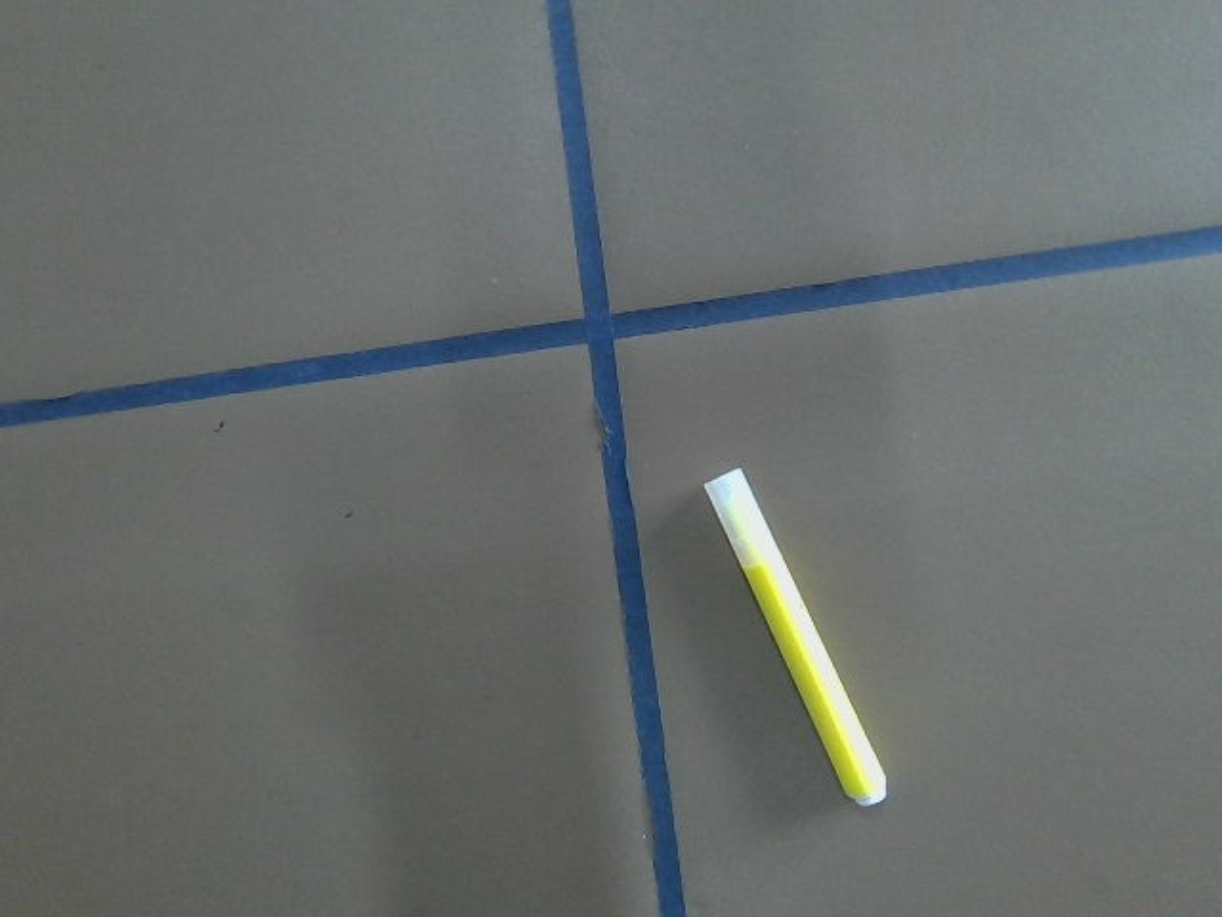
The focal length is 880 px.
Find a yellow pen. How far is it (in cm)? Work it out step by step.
Location: (787, 616)
Edges: (723, 477), (874, 803)
Apparent span = sqrt((874 - 723)^2 + (803 - 477)^2) = 359 px
Actual span ≈ 13.3 cm
Depth = focal length * actual span / apparent span = 880 * 13.3 / 359 = 32.6 cm
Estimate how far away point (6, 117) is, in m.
0.372
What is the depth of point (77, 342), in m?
0.367
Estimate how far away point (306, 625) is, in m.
0.356
